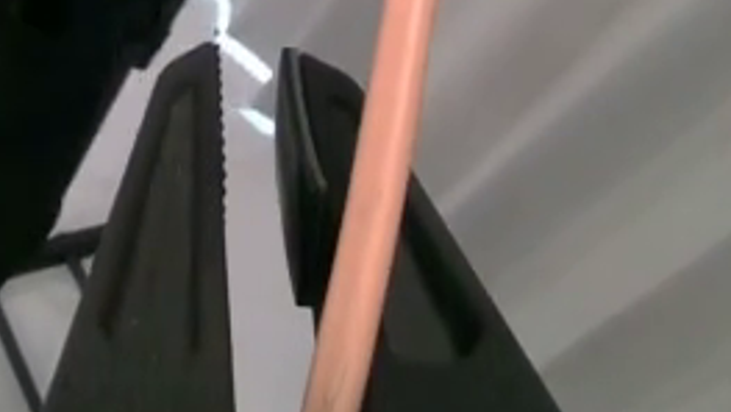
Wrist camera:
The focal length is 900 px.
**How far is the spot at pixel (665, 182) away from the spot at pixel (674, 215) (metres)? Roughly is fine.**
0.04 metres

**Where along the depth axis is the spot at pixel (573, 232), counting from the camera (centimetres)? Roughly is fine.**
133 centimetres

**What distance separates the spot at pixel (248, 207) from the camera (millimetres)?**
1534 millimetres

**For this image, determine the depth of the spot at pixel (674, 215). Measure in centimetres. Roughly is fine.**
122 centimetres

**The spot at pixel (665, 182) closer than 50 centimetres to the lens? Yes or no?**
no

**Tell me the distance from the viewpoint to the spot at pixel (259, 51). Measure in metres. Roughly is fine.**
1.68 metres

